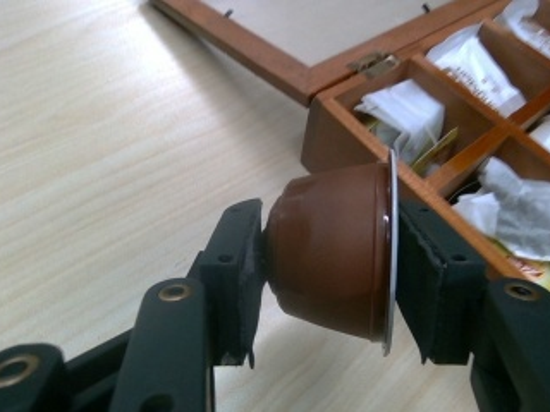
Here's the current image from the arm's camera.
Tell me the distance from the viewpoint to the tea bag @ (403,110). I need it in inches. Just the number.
6.9
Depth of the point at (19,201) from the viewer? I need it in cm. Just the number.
18.6
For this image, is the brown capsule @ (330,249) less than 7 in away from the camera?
yes
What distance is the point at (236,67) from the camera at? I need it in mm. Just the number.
248
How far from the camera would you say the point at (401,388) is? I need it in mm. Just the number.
154
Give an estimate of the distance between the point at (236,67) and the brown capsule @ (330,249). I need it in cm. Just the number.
19.5
